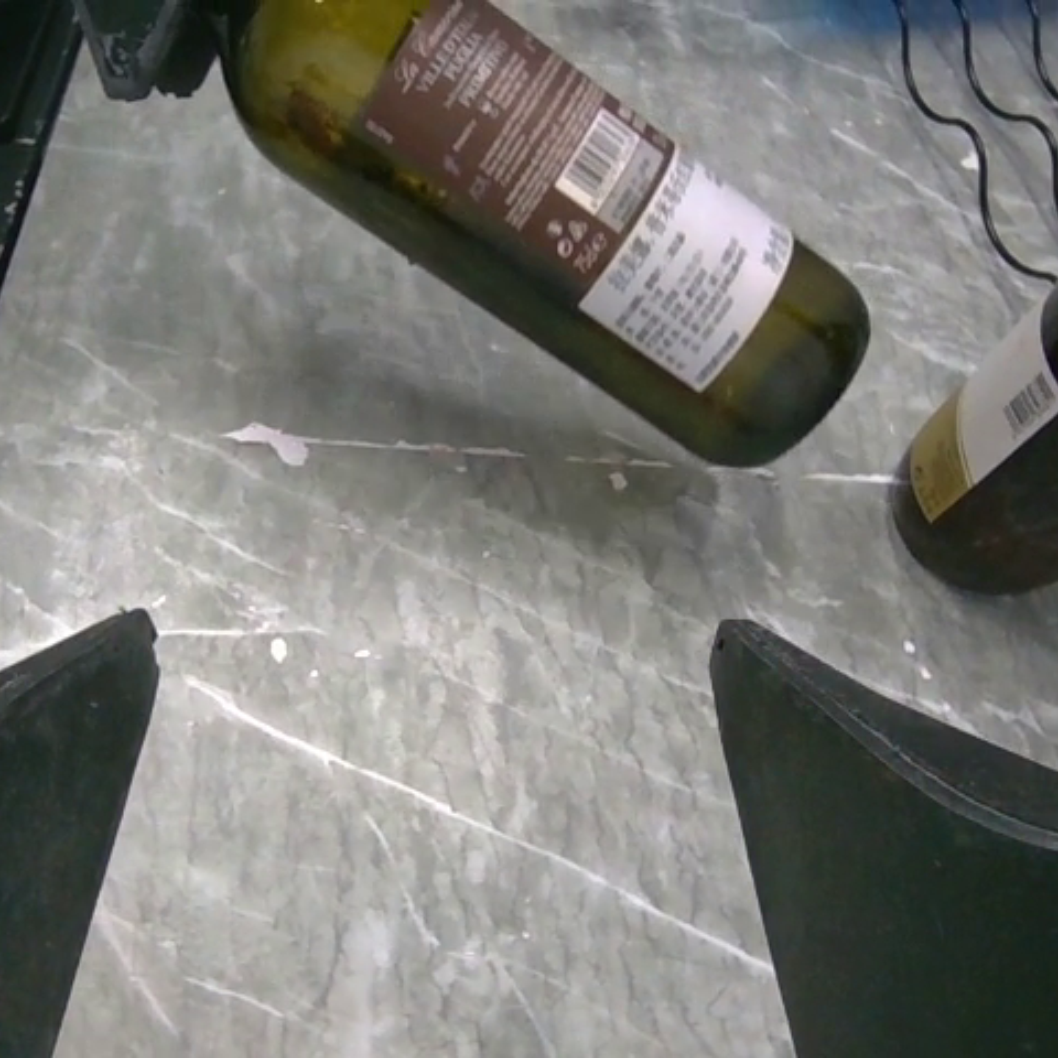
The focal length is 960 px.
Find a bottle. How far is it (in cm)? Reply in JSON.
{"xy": [411, 104], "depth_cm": 25.7}
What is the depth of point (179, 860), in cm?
30.1
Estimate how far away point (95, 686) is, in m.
0.127
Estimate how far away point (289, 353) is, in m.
0.387
